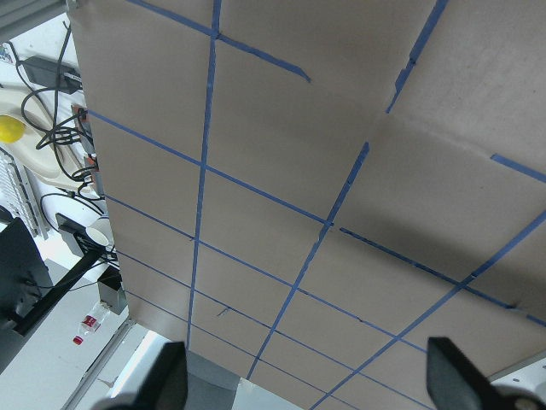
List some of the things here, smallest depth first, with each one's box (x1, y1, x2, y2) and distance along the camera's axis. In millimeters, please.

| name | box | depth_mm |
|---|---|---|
| black power adapter | [21, 56, 82, 94] | 765 |
| yellow ball | [0, 115, 26, 144] | 906 |
| white paper cup | [86, 215, 113, 247] | 1055 |
| black monitor | [0, 218, 52, 372] | 1115 |
| plastic bottle with red cap | [73, 301, 110, 345] | 1423 |

